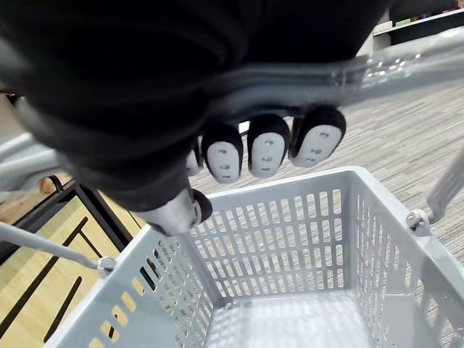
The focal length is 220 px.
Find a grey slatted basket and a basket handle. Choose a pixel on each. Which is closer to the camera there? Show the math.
Grey slatted basket: pixel (255, 268), depth ≈ 32.3 cm
Basket handle: pixel (450, 184), depth ≈ 10.7 cm
Comparison: 10.7 < 32.3
Closer to the camera: basket handle
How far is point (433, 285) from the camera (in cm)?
11.0
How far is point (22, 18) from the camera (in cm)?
3.5
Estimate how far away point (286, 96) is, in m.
0.07
